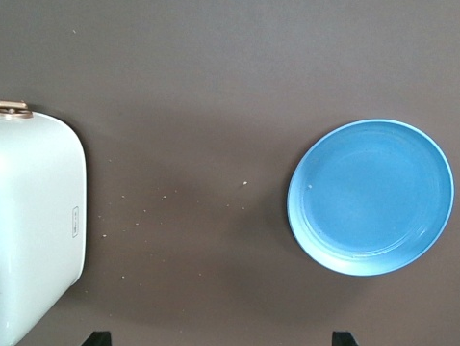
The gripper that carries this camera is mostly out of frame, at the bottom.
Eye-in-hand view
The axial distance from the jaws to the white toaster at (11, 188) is 6.1 inches.
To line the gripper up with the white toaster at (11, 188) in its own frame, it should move 7.5 inches left and 2.2 inches up.
